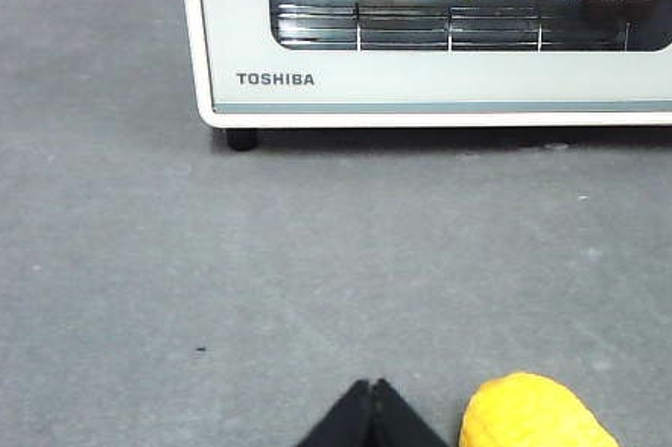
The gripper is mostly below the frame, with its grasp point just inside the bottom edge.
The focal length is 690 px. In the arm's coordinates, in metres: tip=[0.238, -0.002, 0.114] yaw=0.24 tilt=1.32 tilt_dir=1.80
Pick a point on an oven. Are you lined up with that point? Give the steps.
Oven: pixel (660, 35)
Going straight down, the gripper lands: below the picture
Offset right in the picture ≈ 0.163 m
Offset up in the picture ≈ 0.307 m
Picture right, in the arm's axes = (cos(yaw), sin(yaw)) = (cos(0.24), sin(0.24)) = (0.971, 0.238)
Picture up, in the arm's axes = (-sin(yaw), cos(yaw)) = (-0.238, 0.971)
Move = offset right × picture right + offset up × picture up = 0.163 × (0.971, 0.238) + 0.307 × (-0.238, 0.971) = (0.085, 0.337) m
New position = tip + move = (0.238, -0.002) + (0.085, 0.337) = (0.323, 0.335) m
Length of the move = √(0.085² + 0.337²) = 0.348 m
Lined up (within 0.02 m)? 0.348 ≥ 0.02, so no
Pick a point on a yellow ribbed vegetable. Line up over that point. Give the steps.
Yellow ribbed vegetable: pixel (532, 438)
Going straight down, the gripper lands: below the picture
Offset right in the picture ≈ 0.051 m
Offset up in the picture ≈ 0.056 m
Picture right, in the arm's axes = (cos(yaw), sin(yaw)) = (cos(0.24), sin(0.24)) = (0.971, 0.238)
Picture up, in the arm's axes = (-sin(yaw), cos(yaw)) = (-0.238, 0.971)
Move = offset right × picture right + offset up × picture up = 0.051 × (0.971, 0.238) + 0.056 × (-0.238, 0.971) = (0.036, 0.067) m
New position = tip + move = (0.238, -0.002) + (0.036, 0.067) = (0.274, 0.065) m
Length of the move = √(0.036² + 0.067²) = 0.076 m
Already lined up (within 0.02 m)? 0.076 ≥ 0.02, so no
